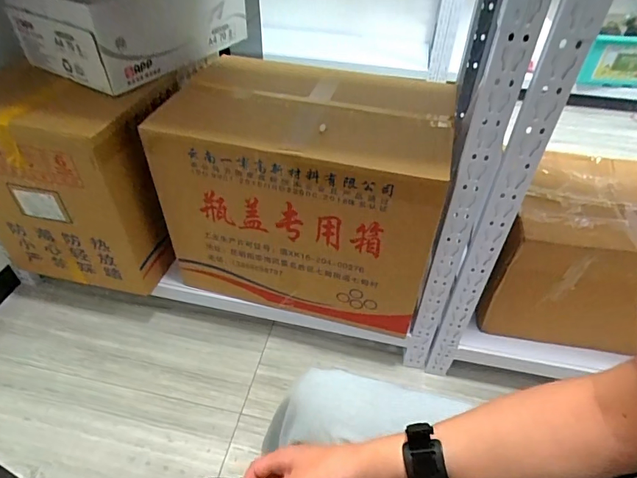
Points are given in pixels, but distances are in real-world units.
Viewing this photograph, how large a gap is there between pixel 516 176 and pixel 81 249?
997 millimetres

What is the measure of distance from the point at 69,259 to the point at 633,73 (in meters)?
2.30

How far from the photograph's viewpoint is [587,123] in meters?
2.10

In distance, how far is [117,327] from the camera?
4.083ft

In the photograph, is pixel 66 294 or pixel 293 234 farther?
pixel 66 294

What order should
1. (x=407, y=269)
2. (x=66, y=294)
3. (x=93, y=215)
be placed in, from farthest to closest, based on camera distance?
(x=66, y=294), (x=93, y=215), (x=407, y=269)

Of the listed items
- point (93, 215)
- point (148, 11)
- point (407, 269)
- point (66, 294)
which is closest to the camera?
point (407, 269)

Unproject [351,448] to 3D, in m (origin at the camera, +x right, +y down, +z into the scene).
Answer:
(0.032, 0.202, 0.413)

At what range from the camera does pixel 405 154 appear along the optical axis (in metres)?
0.78

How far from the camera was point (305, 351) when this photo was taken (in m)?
1.17

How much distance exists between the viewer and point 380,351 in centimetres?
114.6

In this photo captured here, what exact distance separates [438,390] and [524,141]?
0.70 metres

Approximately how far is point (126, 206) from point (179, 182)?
0.15 meters

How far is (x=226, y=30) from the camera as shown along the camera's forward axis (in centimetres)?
127.2

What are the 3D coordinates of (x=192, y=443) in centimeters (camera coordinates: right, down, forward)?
(-29.0, 47.1, 98.2)

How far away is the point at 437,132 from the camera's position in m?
0.78

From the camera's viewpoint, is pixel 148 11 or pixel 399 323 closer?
pixel 399 323

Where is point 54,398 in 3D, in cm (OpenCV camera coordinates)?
(-66.1, 40.0, 106.9)

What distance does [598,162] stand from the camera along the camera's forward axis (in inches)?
39.92

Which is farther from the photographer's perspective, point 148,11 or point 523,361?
point 148,11

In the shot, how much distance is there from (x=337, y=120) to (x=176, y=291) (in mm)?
668

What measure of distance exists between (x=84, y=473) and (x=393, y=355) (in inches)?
30.26

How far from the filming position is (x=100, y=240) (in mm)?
1033
